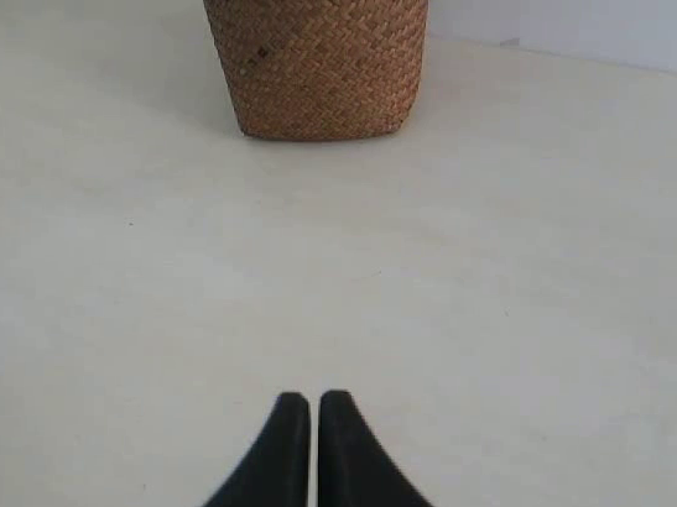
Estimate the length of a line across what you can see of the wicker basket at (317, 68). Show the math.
Actual size ≈ 18.2 cm
Opposite edges: (224, 69), (420, 69)
Size in pixels = 420 − 224 = 196 px
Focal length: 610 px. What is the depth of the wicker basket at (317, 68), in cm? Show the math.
Distance = focal length × actual size ÷ size in pixels = 610 × 18.2 ÷ 196 = 56.6 cm
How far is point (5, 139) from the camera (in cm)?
66.2
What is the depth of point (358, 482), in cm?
8.3
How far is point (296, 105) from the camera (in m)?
0.559
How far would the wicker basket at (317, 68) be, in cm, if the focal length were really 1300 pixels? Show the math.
Distance = focal length × actual size ÷ size in pixels = 1300 × 18.2 ÷ 196 = 120.7 cm
